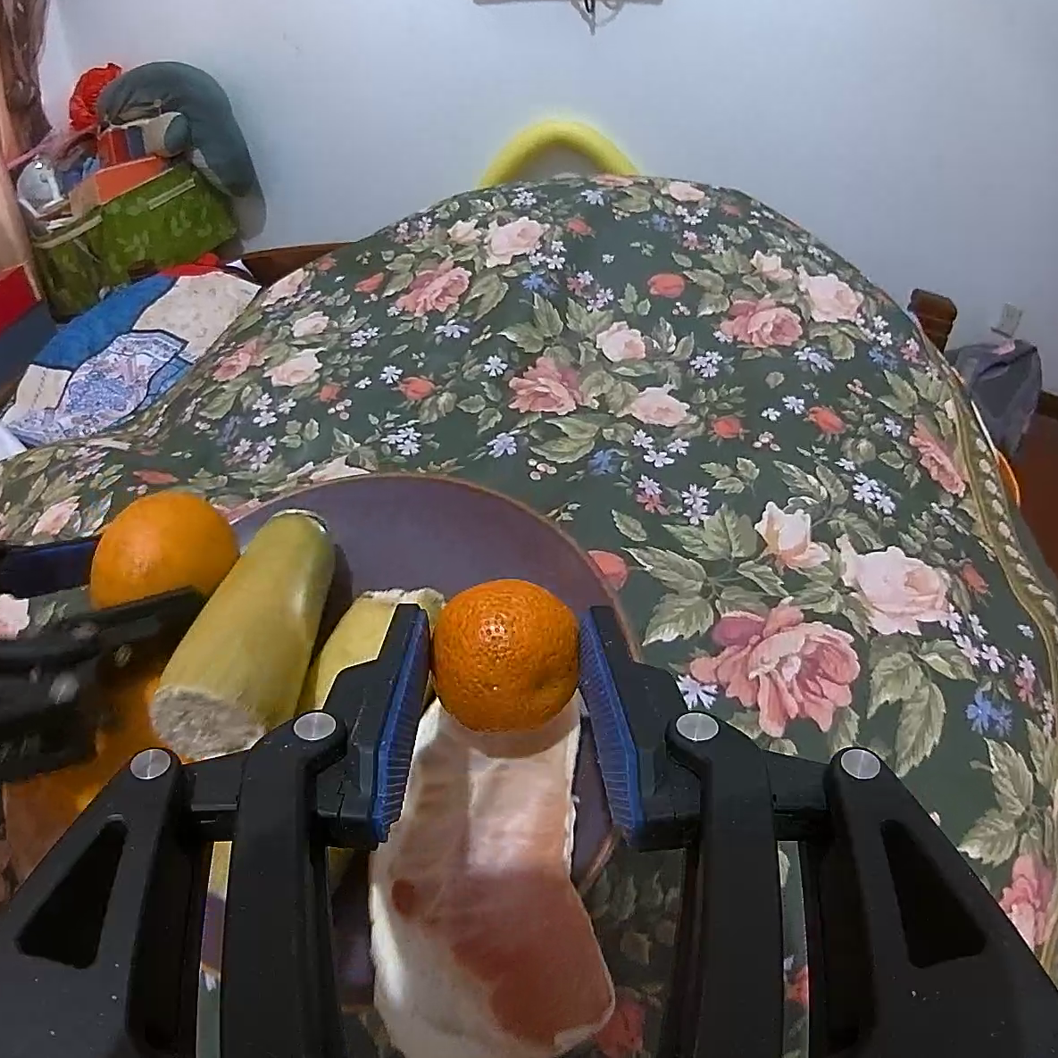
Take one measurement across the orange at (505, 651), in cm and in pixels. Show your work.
Physical size ≈ 3.3 cm
Endpoints: (505, 579), (505, 730)
Apparent size = 730 - 579 = 151 px
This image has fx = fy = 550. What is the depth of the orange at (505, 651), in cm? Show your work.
Depth = focal length × physical size / apparent size = 550 × 3.3 / 151 = 12.0 cm
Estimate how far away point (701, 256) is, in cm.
39.0
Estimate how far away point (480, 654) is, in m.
0.109
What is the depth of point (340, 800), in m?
0.064
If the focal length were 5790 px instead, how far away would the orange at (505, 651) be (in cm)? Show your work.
Depth = focal length × physical size / apparent size = 5790 × 3.3 / 151 = 126.5 cm
